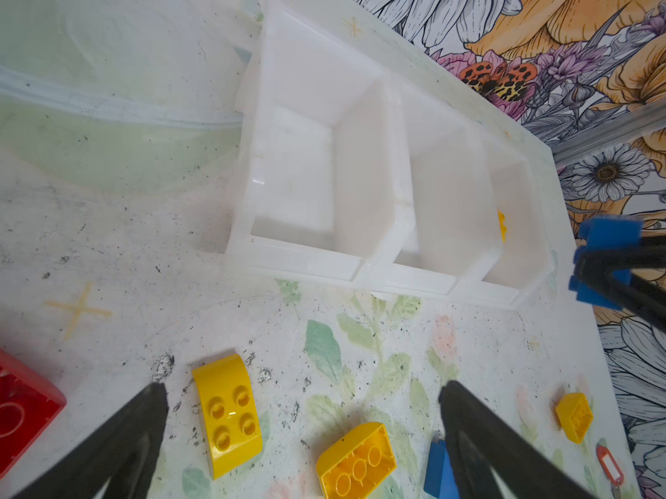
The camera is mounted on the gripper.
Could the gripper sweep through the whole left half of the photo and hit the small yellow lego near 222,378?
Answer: yes
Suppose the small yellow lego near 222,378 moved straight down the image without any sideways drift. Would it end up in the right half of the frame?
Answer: no
